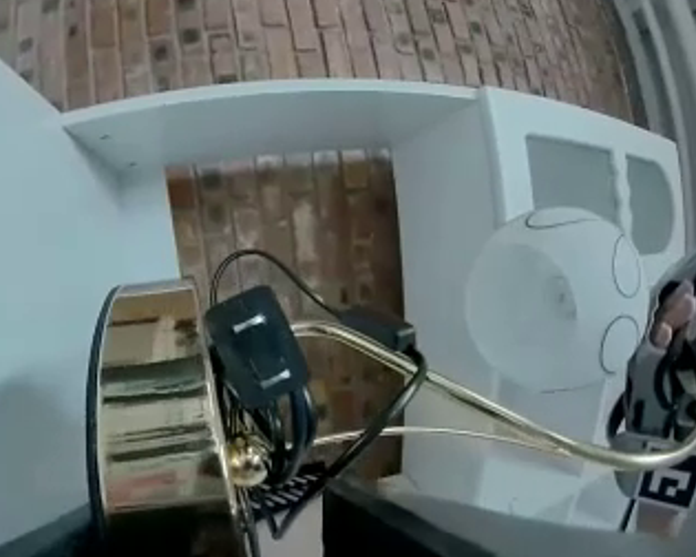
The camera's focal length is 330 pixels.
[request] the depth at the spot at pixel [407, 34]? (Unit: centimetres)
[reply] 75.4 cm or so.
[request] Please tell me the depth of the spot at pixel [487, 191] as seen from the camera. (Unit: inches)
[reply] The spot at pixel [487, 191] sits about 18.5 in away.
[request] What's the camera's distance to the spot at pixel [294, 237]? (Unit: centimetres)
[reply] 68.1 cm, roughly.
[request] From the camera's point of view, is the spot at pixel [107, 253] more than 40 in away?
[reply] No.
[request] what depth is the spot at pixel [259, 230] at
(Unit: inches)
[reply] About 25.7 in from the camera.
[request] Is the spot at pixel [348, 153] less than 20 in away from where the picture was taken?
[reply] No.
